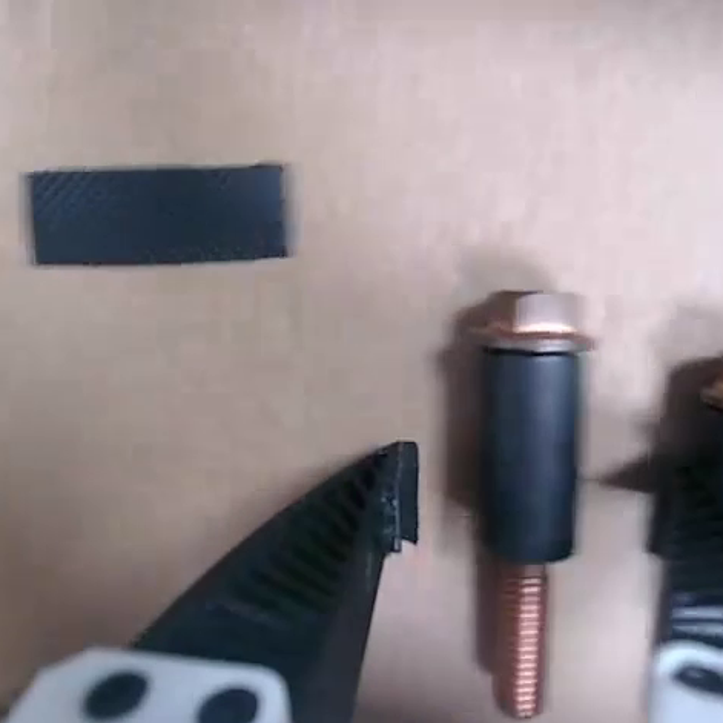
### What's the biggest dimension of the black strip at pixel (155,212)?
It comes to about 1.9 inches.

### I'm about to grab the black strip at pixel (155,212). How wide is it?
Around 0.7 inches, I'd say.

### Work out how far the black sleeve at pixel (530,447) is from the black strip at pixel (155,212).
~3.2 inches

